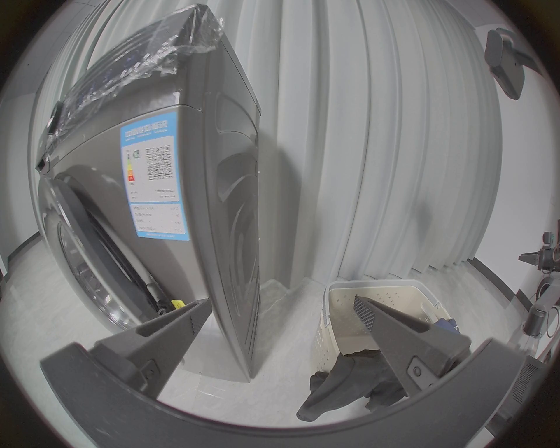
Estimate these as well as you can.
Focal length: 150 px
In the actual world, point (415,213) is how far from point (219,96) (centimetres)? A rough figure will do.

105 centimetres

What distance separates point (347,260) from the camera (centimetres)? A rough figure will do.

82 centimetres

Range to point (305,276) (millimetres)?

892 millimetres

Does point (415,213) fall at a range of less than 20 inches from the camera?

no

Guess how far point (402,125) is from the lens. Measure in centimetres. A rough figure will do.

55 centimetres

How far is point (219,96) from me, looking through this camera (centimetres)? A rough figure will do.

13 centimetres

